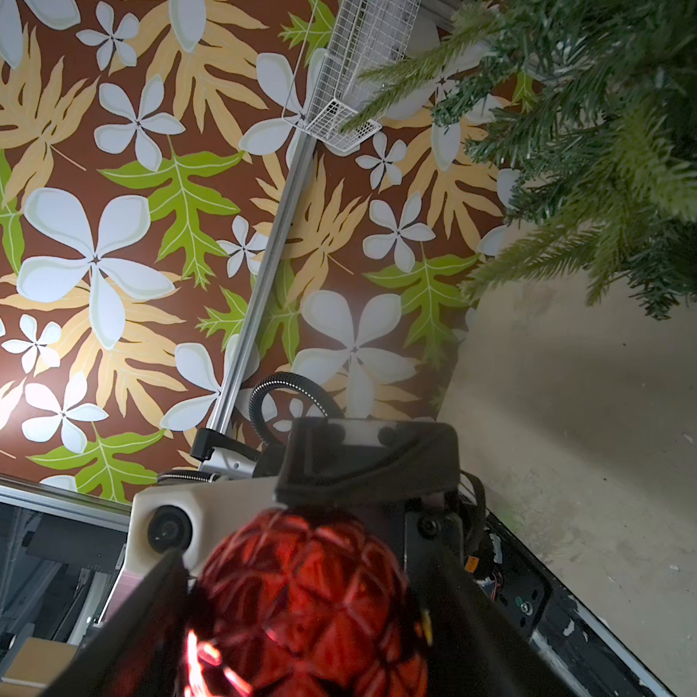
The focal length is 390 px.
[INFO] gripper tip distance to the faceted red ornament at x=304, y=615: 2.4cm
